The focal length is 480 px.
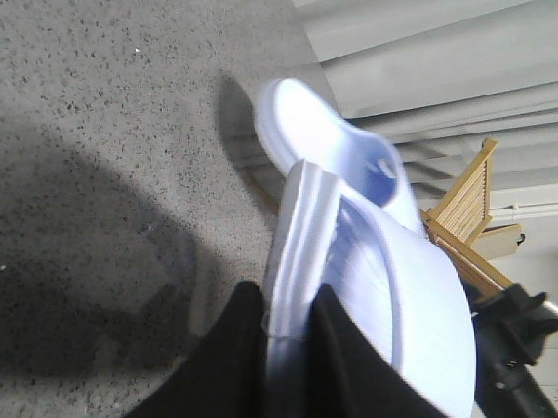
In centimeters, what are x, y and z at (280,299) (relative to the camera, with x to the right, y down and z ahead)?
(0.0, 1.8, 9.9)

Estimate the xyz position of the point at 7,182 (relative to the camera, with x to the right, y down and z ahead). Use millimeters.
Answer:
(-111, -11, 200)

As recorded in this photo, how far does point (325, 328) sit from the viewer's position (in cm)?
9.2

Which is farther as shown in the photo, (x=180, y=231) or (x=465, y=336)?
(x=180, y=231)

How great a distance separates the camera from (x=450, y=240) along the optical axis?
86.8cm

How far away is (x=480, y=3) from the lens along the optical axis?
0.659 meters

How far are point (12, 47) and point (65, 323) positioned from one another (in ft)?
0.405

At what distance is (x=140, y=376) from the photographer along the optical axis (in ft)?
0.882

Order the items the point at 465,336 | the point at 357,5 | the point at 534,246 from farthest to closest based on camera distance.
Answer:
the point at 534,246 > the point at 357,5 > the point at 465,336

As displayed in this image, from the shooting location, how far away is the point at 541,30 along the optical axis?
2.346 feet

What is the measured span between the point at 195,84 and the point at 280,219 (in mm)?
274

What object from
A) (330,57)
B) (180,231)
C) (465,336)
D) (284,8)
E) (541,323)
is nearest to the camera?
(465,336)

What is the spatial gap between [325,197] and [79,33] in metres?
0.197

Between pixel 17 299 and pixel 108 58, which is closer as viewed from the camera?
pixel 17 299

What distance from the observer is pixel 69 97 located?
23.6 cm

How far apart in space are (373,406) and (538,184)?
1279 millimetres

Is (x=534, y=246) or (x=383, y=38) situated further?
(x=534, y=246)

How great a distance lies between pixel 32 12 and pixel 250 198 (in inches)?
9.70

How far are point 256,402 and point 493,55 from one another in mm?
809

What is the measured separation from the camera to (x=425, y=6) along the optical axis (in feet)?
2.180

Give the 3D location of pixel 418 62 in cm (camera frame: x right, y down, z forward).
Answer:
(23.1, -24.3, 78.8)

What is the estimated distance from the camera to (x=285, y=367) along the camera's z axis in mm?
96

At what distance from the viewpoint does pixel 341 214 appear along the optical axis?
150 millimetres
